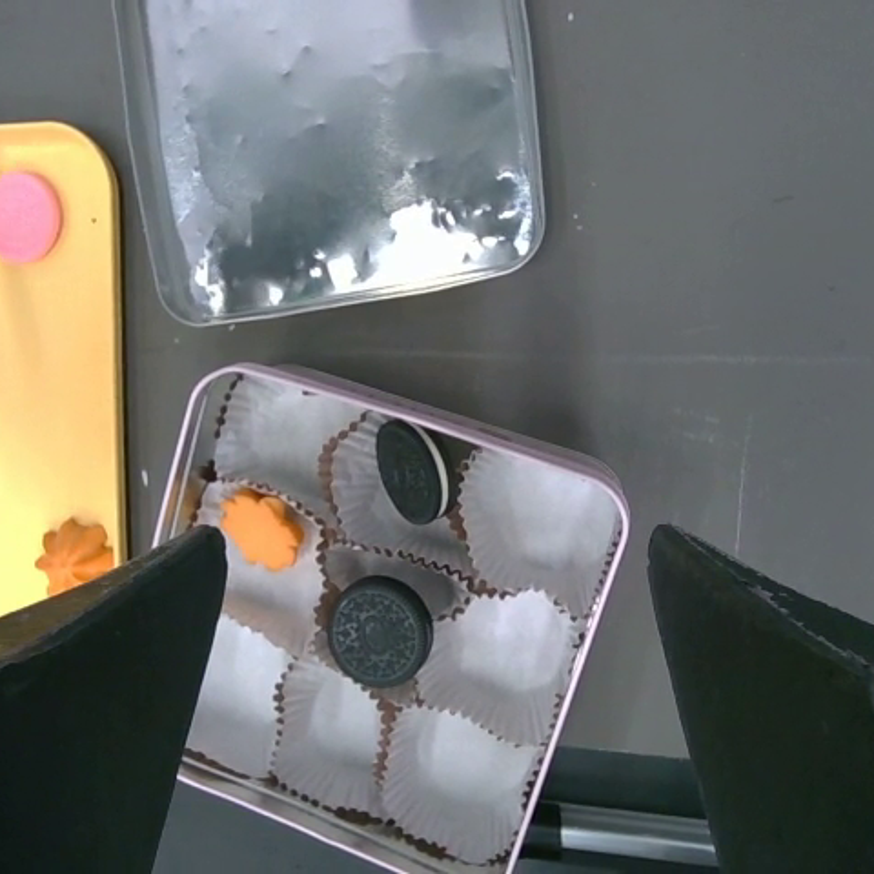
Suppose wrapping paper unrolled sideways across the frame reached the lid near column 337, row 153 first and the pink round cookie near column 19, row 213 second. Which edge, right or left, did it start at?
Right.

Working right-to-left across the frame, which of the pink round cookie near column 19, row 213 and the black round cookie near column 377, row 623 gets handled last, the pink round cookie near column 19, row 213 or the black round cookie near column 377, row 623?
The pink round cookie.

If the orange flower-shaped cookie near column 79, row 554 and the lid were both pushed leftward across the camera's view, which of the orange flower-shaped cookie near column 79, row 554 or the lid would be in the lead?
The orange flower-shaped cookie.

To find the black round cookie near column 377, row 623 in the image after spotting the orange flower-shaped cookie near column 79, row 554, should I look left or right?
Right.

Treating the image as a 2D array with row 0 at the bottom, is the lid in a higher-numbered row than the orange flower-shaped cookie near column 79, row 554?
Yes.

